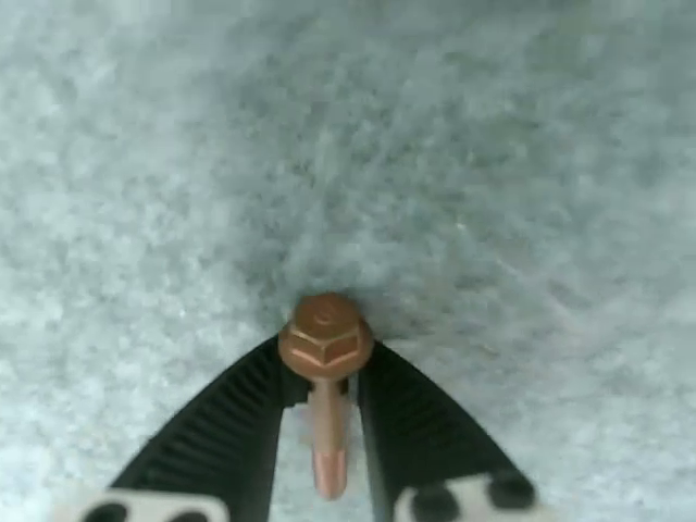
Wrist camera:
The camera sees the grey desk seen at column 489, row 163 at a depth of 93 millimetres.
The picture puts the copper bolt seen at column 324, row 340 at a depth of 107 millimetres.
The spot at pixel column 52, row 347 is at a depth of 125 millimetres.
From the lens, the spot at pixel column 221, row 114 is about 89 millimetres away.
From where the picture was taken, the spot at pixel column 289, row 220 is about 101 millimetres away.
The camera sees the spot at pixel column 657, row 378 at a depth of 128 millimetres.
